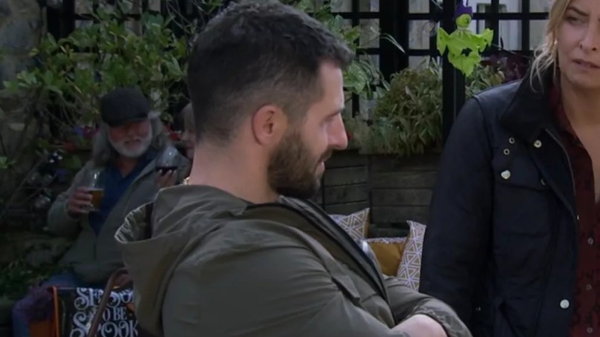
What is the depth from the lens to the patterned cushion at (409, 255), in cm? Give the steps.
Edge pixels: (415, 221), (408, 286)
Real size across the line of sight ≈ 25.8 cm
Size in the image = sqrt((415 - 408)^2 + (286 - 221)^2) = 65 px
Focal length ≈ 1120 px
Depth = focal length * real size / size in the image = 1120 * 25.8 / 65 = 444.6 cm
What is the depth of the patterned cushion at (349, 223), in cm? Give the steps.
Edge pixels: (329, 215), (369, 215)
Real size across the line of sight ≈ 16.4 cm
Size in the image = 369 - 329 = 40 px
Depth = focal length * real size / size in the image = 1120 * 16.4 / 40 = 459.2 cm
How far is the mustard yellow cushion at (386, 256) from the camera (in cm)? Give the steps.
Edge pixels: (388, 237), (388, 275)
Real size across the line of sight ≈ 15.5 cm
Size in the image = 275 - 237 = 38 px
Depth = focal length * real size / size in the image = 1120 * 15.5 / 38 = 456.8 cm
